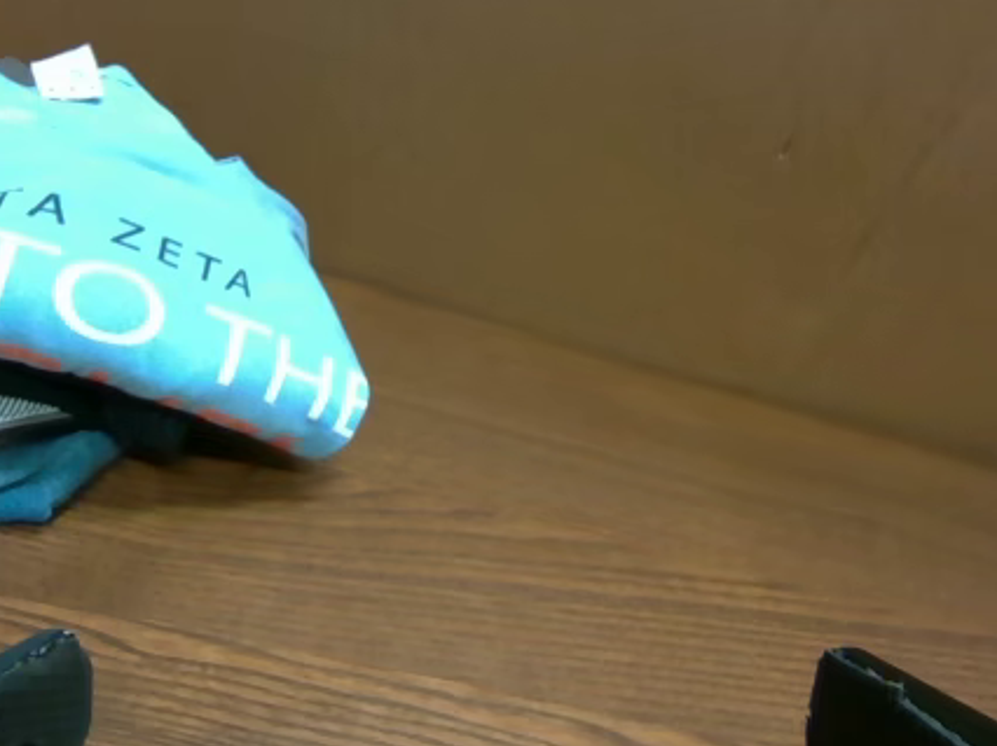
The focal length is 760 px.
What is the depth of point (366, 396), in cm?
35.8
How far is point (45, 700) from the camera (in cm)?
8.6
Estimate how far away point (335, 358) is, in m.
0.350
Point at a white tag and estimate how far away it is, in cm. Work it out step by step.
Pixel: (66, 76)
Edges: (37, 89), (97, 69)
Size in pixels = √((97 − 37)² + (89 − 69)²) = 63 px
Physical size ≈ 2.9 cm
Distance = focal length × physical size ÷ size in pixels = 760 × 2.9 ÷ 63 = 35.0 cm
